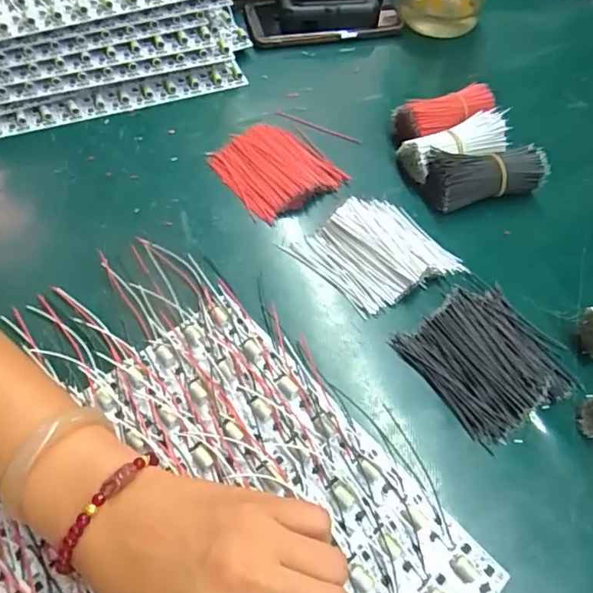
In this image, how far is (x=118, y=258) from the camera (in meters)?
0.382

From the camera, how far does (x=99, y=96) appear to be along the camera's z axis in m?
0.473

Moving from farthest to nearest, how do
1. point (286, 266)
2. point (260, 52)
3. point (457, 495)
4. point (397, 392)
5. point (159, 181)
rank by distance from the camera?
point (260, 52) > point (159, 181) > point (286, 266) > point (397, 392) > point (457, 495)

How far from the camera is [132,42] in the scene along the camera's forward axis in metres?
0.476

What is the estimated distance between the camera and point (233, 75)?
0.510m

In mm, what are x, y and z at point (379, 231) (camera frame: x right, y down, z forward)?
(63, -49, 391)

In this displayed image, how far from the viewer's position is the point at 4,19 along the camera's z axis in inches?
17.58

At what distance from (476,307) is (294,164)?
188 mm

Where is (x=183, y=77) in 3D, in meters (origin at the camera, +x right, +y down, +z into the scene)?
(-0.108, -0.209, 0.493)

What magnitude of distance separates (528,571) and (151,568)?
20.2 cm

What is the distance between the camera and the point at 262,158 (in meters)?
0.436

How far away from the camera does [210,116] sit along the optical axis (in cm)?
48.3

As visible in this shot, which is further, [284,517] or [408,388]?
[408,388]

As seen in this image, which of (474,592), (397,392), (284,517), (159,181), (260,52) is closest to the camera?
(284,517)

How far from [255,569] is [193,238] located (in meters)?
0.257

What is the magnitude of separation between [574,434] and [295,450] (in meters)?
0.176

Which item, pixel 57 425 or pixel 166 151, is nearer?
pixel 57 425

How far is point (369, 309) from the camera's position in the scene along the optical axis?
370mm

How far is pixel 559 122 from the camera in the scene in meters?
0.476

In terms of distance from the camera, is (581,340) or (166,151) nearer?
(581,340)

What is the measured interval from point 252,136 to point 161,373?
0.228 meters

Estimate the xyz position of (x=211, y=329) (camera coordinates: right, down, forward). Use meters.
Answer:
(-0.058, 0.023, 0.353)

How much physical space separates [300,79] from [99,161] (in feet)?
0.709
